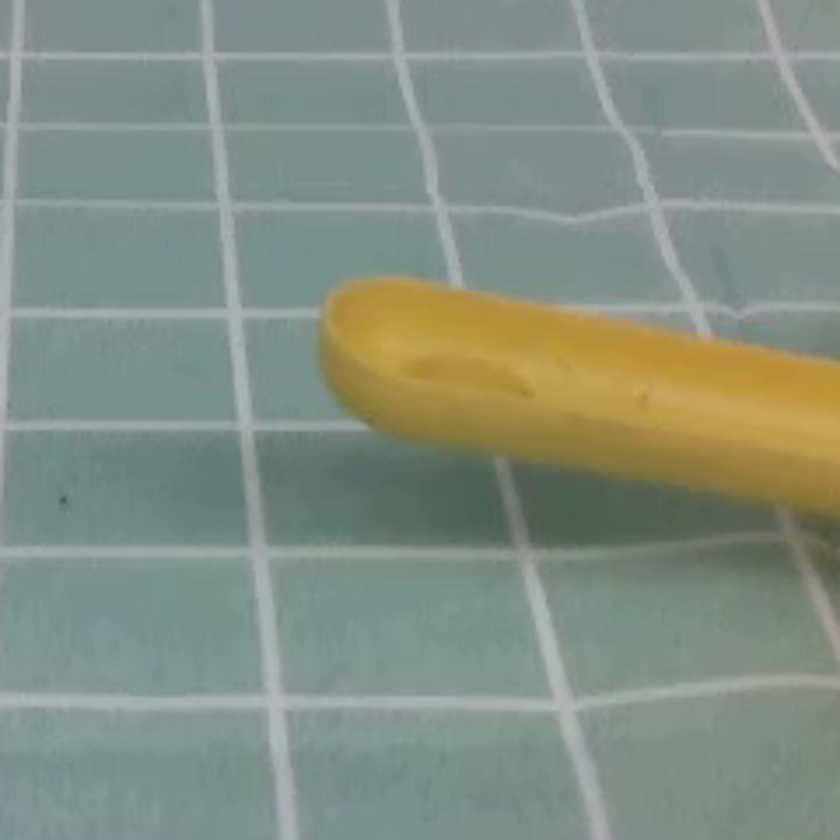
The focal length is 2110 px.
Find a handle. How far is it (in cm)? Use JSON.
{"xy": [470, 369], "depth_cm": 33.5}
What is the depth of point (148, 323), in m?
0.465
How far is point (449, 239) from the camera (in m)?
0.496
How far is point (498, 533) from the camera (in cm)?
41.0
